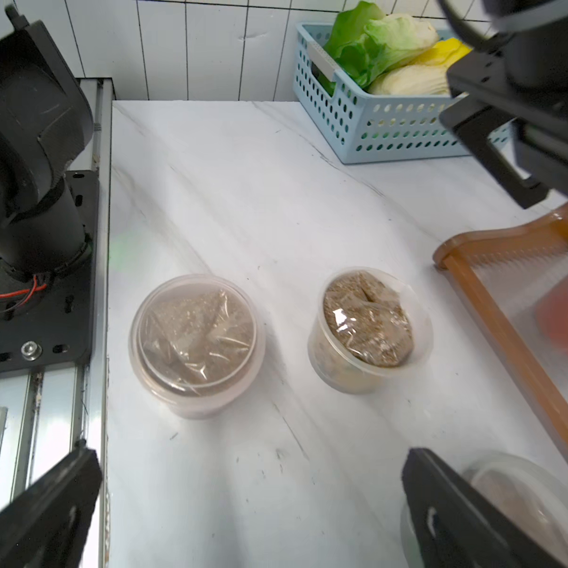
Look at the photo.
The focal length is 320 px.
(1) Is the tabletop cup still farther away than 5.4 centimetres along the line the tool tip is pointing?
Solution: yes
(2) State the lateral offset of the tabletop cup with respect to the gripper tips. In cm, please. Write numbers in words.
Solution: four centimetres left
